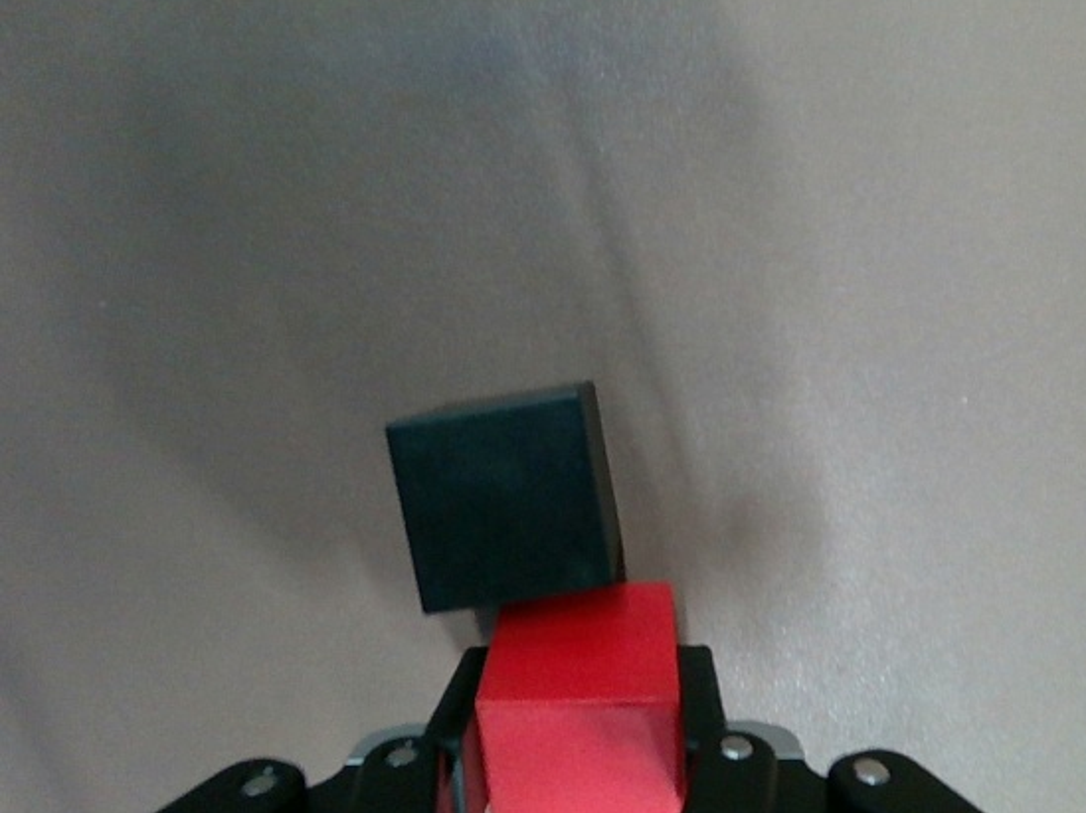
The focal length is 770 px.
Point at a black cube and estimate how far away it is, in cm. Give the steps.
Location: (507, 491)
Edge pixels: (488, 400), (527, 598)
Size in the image = sqrt((527 - 488)^2 + (598 - 400)^2) = 202 px
Real size: about 3.2 cm
Distance from the camera = focal length * real size / size in the image = 770 * 3.2 / 202 = 12.2 cm
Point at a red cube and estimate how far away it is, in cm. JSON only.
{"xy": [582, 730], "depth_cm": 12.7}
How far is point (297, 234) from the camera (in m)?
0.161
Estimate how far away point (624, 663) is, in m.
0.135
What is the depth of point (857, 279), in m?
0.158
